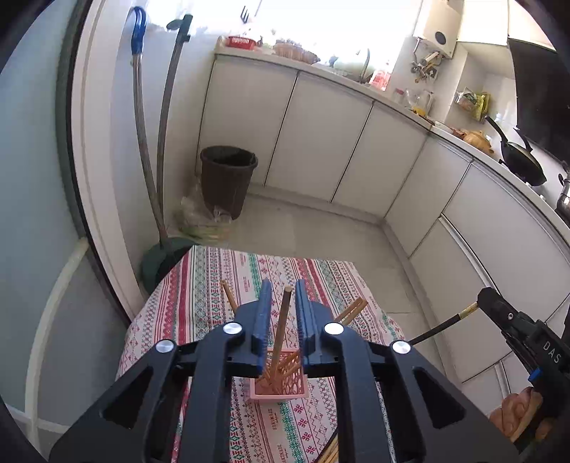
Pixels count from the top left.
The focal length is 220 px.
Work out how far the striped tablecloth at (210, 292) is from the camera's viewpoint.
0.419 meters
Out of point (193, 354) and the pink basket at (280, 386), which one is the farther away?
the pink basket at (280, 386)
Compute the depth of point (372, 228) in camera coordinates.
1.380 meters
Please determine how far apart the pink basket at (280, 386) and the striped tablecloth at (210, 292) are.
0.236 meters
